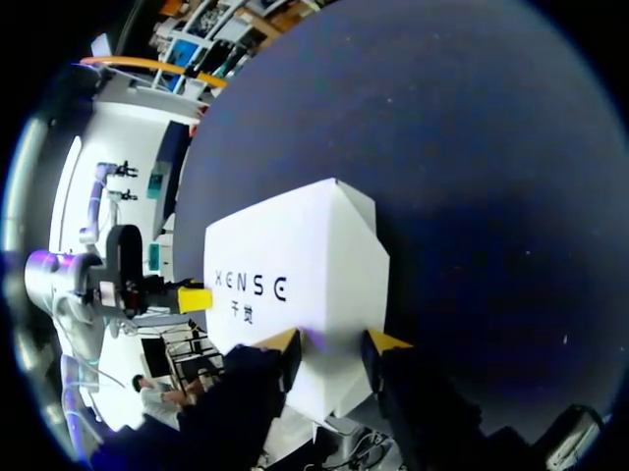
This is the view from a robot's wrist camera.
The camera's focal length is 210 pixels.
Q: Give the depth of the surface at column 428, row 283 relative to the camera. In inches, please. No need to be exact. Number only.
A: 4
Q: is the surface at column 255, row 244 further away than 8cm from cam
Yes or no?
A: yes
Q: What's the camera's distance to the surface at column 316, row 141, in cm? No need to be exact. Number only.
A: 17
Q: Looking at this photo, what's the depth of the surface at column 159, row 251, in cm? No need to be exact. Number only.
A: 199
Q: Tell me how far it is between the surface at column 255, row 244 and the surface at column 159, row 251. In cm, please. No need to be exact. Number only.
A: 280
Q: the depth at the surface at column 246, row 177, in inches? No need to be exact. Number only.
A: 10
